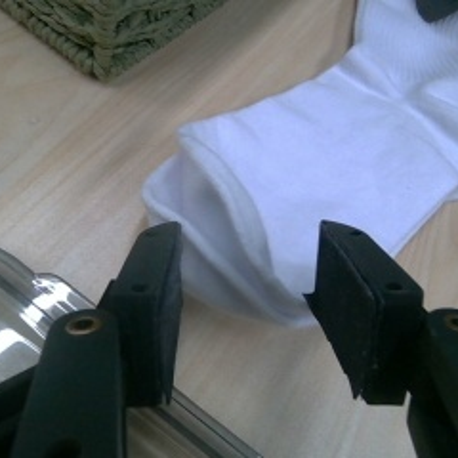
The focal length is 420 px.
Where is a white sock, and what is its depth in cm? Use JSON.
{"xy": [352, 151], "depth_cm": 18.0}
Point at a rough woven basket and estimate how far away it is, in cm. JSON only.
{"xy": [104, 33], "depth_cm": 14.1}
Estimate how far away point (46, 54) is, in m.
0.160
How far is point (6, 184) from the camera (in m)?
0.132
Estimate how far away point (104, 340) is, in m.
0.064
